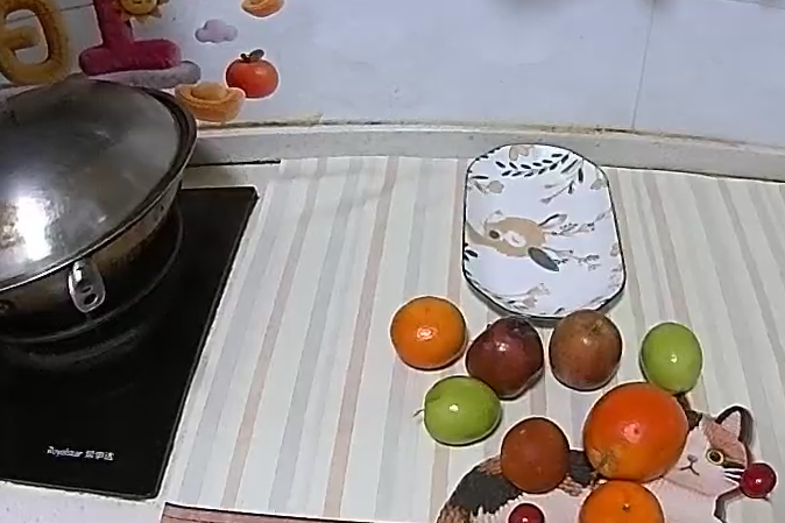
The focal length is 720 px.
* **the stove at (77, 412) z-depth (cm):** 59.3
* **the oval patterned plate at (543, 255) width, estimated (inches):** 6.3
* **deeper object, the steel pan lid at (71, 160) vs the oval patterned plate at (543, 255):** oval patterned plate
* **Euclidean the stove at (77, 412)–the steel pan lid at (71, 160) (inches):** 8.9
